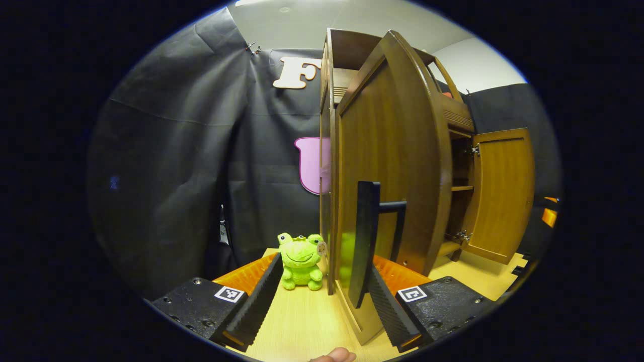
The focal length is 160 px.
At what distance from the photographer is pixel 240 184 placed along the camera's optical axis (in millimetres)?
619

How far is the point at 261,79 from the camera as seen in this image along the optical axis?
649 mm

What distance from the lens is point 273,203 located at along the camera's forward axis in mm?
721

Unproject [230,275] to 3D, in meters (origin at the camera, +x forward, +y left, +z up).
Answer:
(0.084, 0.066, -0.076)

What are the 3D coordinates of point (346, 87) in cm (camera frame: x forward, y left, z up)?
(32.5, -6.2, 26.7)

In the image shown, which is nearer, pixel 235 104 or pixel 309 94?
pixel 235 104

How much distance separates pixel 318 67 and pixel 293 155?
599 mm

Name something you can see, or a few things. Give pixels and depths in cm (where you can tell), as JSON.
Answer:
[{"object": "green frog toy", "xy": [301, 262], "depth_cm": 41.0}, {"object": "dark door handle", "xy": [365, 241]}]

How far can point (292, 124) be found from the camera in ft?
2.30

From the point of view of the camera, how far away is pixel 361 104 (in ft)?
0.74

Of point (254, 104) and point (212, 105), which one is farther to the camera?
point (254, 104)

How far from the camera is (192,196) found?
0.36m

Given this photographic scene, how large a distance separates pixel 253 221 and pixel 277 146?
1.341ft

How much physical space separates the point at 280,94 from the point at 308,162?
0.43 m

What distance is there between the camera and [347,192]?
31.0 centimetres

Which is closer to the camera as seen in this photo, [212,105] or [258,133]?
[212,105]

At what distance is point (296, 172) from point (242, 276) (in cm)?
65.4

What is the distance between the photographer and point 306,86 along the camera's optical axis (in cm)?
67.5
